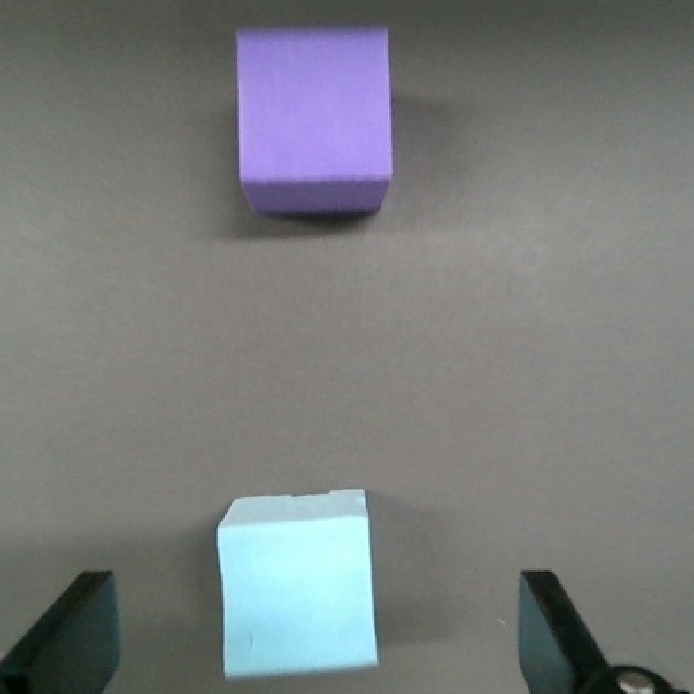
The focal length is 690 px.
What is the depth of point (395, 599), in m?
0.335
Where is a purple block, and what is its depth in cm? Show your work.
Pixel: (312, 115)
Edges: (313, 28), (316, 212)
Apparent size = sqrt((316 - 313)**2 + (212 - 28)**2) = 184 px
Physical size ~ 8.0 cm
Distance from the camera = focal length * physical size / apparent size = 690 * 8.0 / 184 = 30.0 cm
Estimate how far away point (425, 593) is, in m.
0.336
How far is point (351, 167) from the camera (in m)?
0.286
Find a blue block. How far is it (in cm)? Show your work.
Pixel: (294, 585)
Edges: (222, 589), (372, 579)
Apparent size = sqrt((372 - 222)**2 + (589 - 579)**2) = 150 px
Physical size ~ 6.0 cm
Distance from the camera = focal length * physical size / apparent size = 690 * 6.0 / 150 = 27.6 cm
